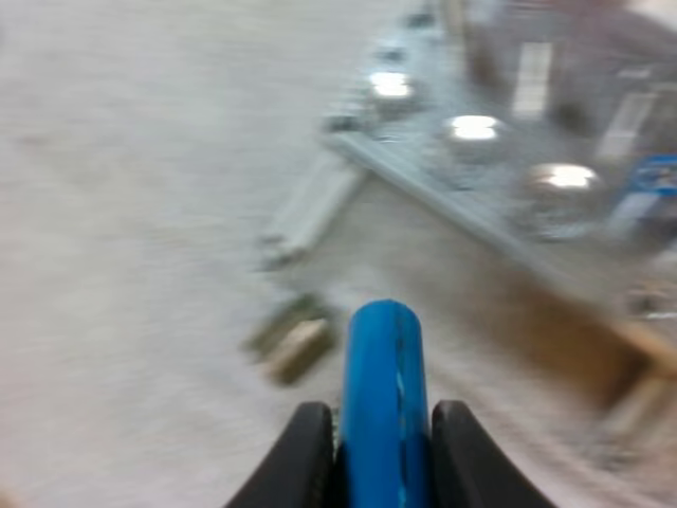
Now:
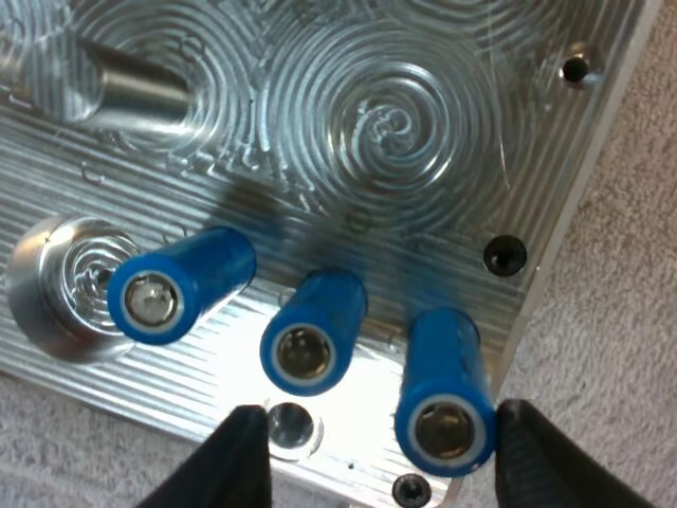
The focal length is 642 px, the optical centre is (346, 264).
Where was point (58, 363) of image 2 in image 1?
[525, 235]
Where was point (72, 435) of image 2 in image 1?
[454, 319]
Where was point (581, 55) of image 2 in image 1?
out of view
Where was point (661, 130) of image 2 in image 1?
out of view
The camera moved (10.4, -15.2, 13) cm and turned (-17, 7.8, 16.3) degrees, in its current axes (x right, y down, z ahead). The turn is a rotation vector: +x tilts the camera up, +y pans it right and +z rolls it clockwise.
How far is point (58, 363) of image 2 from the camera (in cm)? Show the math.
Match in image 1: (525, 235)
Lens distortion: small
With the camera's turn undone = (525, 235) rotated by (17, -7.8, -16.3) degrees = (400, 1)
Disparity in y = 1 - 363 = -362 px
Pixels from centre = 1 - 264 = -263 px
Depth = (focal length × move down - pixels from centre × move ahead) / disparity = (642 × (-15.2) - (-263) × 13) / (-362) = (-9758.4 - (-3419)) / (-362) = -6339.4 / (-362) = 17.5 cm
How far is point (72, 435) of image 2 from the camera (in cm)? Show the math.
Match in image 1: (454, 319)
Lens distortion: small
With the camera's turn undone = (454, 319) rotated by (17, -7.8, -16.3) degrees = (351, 108)
Disparity in y = 108 - 435 = -327 px
Pixels from centre = 108 - 264 = -156 px
Depth = (focal length × move down - pixels from centre × move ahead) / disparity = (642 × (-15.2) - (-156) × 13) / (-327) = (-9758.4 - (-2028)) / (-327) = -7730.4 / (-327) = 23.6 cm
